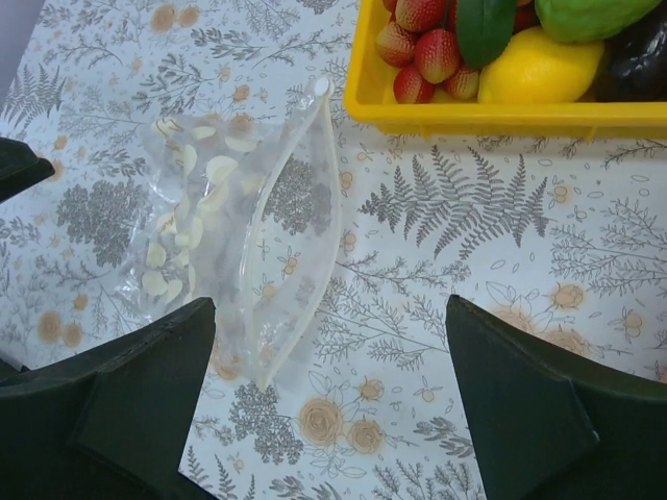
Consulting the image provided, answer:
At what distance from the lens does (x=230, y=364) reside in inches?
14.93

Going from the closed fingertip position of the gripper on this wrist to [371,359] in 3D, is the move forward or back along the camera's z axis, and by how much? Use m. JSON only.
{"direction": "forward", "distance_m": 0.202}

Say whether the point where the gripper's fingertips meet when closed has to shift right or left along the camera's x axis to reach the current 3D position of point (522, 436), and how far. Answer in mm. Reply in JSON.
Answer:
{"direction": "right", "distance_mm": 43}

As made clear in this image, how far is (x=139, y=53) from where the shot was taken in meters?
0.51

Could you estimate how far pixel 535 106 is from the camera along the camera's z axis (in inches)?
10.98

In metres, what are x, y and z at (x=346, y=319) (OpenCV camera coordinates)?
(0.011, 0.057, 0.365)

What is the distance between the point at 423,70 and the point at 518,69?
7.0 centimetres

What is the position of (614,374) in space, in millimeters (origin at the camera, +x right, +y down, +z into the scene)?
(56, 24, 81)

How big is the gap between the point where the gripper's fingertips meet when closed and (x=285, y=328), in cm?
24.3

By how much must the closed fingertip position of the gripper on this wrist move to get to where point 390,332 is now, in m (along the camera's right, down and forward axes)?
(0.050, 0.048, 0.201)

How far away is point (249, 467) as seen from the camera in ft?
1.22

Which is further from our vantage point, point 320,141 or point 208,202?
point 320,141

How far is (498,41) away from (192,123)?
0.977ft

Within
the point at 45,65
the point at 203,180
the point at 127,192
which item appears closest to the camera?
the point at 203,180

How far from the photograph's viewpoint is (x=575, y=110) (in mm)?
269

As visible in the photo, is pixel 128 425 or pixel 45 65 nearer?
pixel 128 425

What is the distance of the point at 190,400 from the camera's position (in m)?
0.12

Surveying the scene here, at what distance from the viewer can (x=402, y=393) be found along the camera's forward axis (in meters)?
0.34

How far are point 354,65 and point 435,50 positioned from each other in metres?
0.07

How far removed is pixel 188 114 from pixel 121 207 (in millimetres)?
135

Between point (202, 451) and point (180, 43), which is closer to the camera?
point (202, 451)

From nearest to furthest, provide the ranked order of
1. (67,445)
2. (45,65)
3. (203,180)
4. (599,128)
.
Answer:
(67,445) → (599,128) → (203,180) → (45,65)

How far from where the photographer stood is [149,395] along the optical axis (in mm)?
97

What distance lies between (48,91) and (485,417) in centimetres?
68.2

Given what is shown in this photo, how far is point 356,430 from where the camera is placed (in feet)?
1.13

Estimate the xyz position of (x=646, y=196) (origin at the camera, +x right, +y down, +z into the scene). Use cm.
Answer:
(23.4, -4.4, 30.3)

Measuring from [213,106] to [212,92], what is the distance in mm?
19
